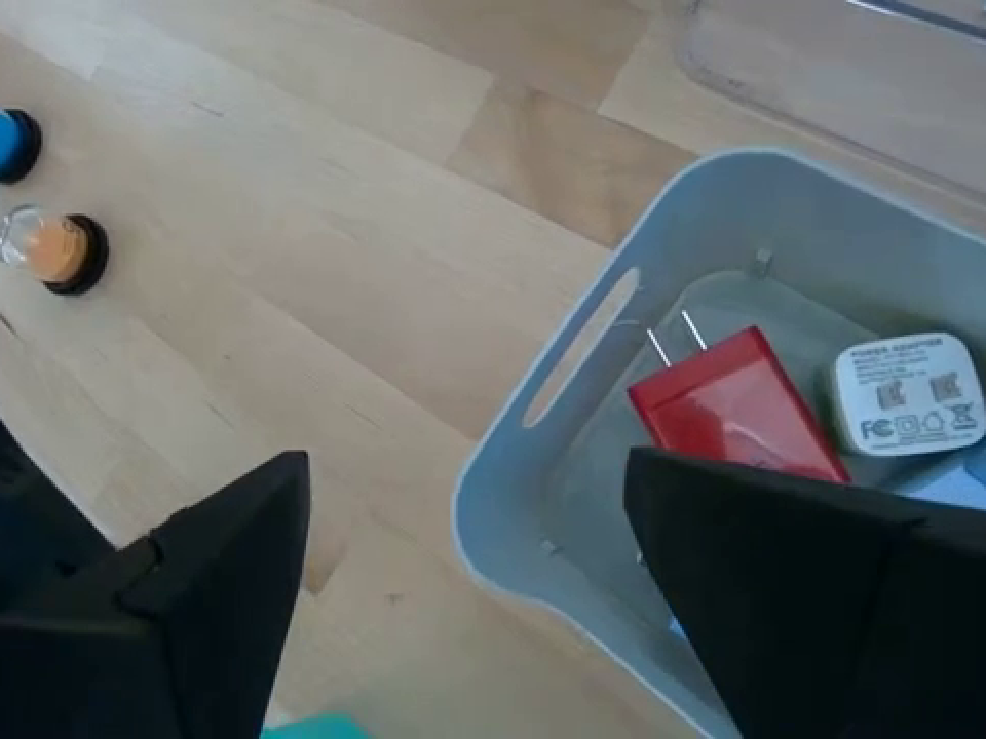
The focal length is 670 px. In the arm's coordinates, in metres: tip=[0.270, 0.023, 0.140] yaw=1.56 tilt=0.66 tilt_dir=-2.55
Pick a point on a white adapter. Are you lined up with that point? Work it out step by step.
White adapter: pixel (902, 380)
Where the gripper would land if lowered vertically: (608, 482)
Error right in the picture ≈ 0.086 m
Error up in the picture ≈ 0.027 m
Picture right, in the arm's axes = (cos(yaw), sin(yaw)) = (cos(1.56), sin(1.56)) = (0.011, 1.000)
Picture up, in the arm's axes = (-sin(yaw), cos(yaw)) = (-1.000, 0.011)
Move = error right × picture right + error up × picture up = 0.086 × (0.011, 1.000) + 0.027 × (-1.000, 0.011) = (-0.026, 0.086) m
New position = tip + move = (0.270, 0.023) + (-0.026, 0.086) = (0.244, 0.109) m
Length of the move = √((-0.026)² + 0.086²) = 0.090 m
Lined up (within 0.02 m)? 0.090 ≥ 0.02, so no
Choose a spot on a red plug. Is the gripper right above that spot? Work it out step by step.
Red plug: pixel (719, 407)
Where the gripper would land if lowered vertically: (608, 482)
Error right in the picture ≈ 0.039 m
Error up in the picture ≈ 0.023 m
Picture right, in the arm's axes = (cos(yaw), sin(yaw)) = (cos(1.56), sin(1.56)) = (0.011, 1.000)
Picture up, in the arm's axes = (-sin(yaw), cos(yaw)) = (-1.000, 0.011)
Move = error right × picture right + error up × picture up = 0.039 × (0.011, 1.000) + 0.023 × (-1.000, 0.011) = (-0.023, 0.039) m
New position = tip + move = (0.270, 0.023) + (-0.023, 0.039) = (0.247, 0.062) m
Length of the move = √((-0.023)² + 0.039²) = 0.045 m
Lined up (within 0.02 m)? 0.045 ≥ 0.02, so no
